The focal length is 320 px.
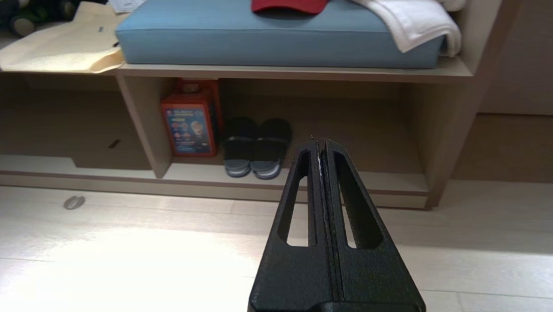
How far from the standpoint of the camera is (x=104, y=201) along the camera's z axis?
3.361 ft

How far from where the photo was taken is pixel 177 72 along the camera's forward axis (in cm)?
75.5

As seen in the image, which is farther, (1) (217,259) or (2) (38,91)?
(2) (38,91)

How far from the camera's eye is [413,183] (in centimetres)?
92.0

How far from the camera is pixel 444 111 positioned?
803 millimetres

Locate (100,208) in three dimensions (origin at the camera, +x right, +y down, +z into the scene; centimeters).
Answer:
(-53.7, 16.0, 100.4)

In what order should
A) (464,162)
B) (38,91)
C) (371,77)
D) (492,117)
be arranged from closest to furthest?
(371,77)
(464,162)
(492,117)
(38,91)

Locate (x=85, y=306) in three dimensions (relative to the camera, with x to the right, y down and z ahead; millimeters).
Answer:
(-453, 357, 774)

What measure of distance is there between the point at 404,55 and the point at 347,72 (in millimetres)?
122

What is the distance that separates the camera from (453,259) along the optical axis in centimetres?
80.8

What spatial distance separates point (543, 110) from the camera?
48.07 inches

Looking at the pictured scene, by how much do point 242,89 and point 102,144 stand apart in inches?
21.46

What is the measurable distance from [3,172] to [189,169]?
1.982 feet

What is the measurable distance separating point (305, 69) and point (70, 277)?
0.780m

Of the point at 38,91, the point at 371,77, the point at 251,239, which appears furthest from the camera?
the point at 38,91

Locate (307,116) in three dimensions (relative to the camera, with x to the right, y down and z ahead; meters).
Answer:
(0.116, -0.144, 1.188)

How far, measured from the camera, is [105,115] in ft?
4.104

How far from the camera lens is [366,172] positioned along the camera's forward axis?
3.147 ft

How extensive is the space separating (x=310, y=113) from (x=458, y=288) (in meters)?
0.729

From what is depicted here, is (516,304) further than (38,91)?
No

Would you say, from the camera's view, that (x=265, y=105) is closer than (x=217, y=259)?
No

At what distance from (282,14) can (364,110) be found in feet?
1.958

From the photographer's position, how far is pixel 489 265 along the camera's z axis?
790 mm
